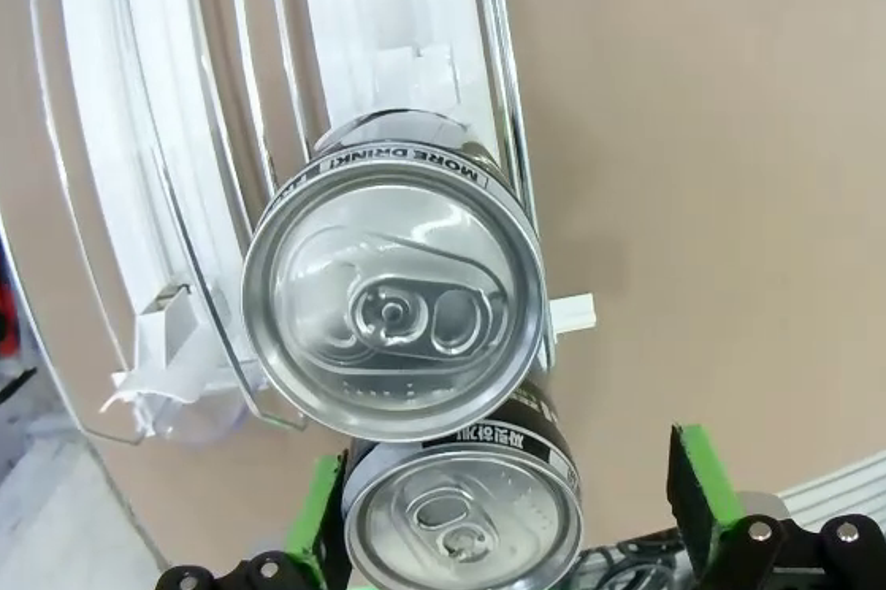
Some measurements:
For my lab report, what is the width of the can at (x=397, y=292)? 5.6 centimetres
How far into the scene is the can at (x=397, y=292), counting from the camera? 9.9 centimetres
